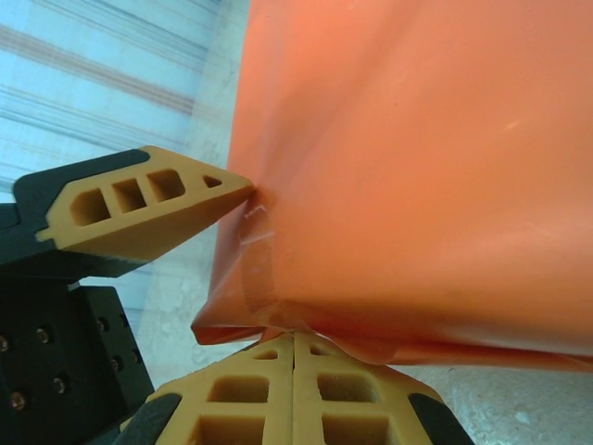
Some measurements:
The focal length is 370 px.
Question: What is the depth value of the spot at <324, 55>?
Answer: around 10.5 cm

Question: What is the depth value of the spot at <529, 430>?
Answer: around 10.3 cm

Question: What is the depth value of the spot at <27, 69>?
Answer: around 57.6 cm

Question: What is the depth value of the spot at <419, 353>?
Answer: around 6.5 cm

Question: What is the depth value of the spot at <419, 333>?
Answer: around 6.1 cm

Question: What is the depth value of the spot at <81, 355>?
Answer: around 12.4 cm

